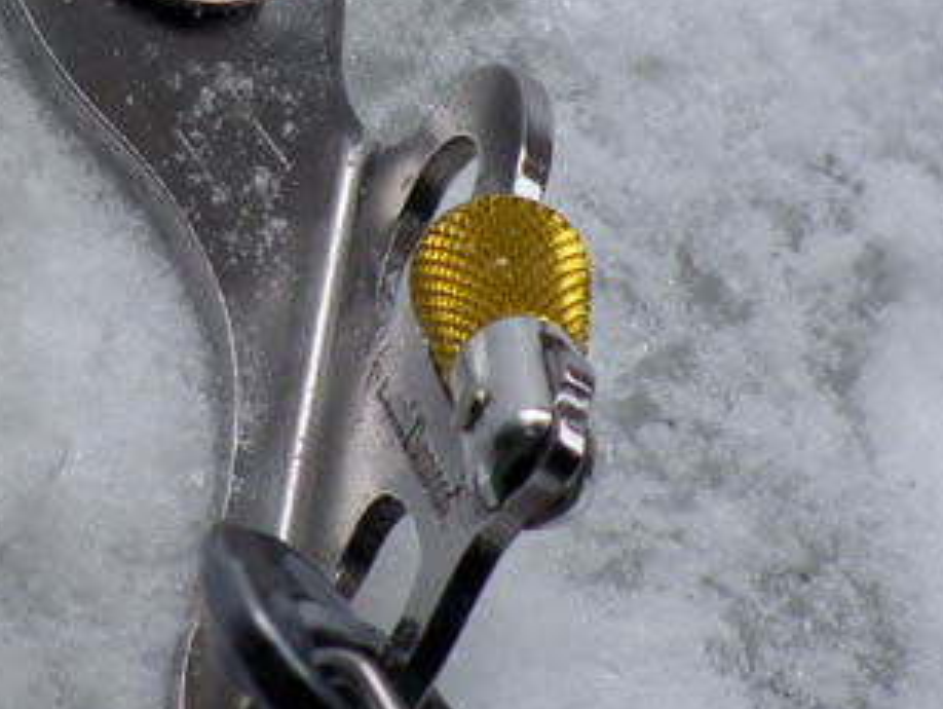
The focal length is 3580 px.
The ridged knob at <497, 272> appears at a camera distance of 10 in.
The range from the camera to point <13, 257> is 11 in.
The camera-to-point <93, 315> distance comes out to 11 in.
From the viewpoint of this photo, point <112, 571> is 11 in away.
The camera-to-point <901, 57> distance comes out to 12 in.
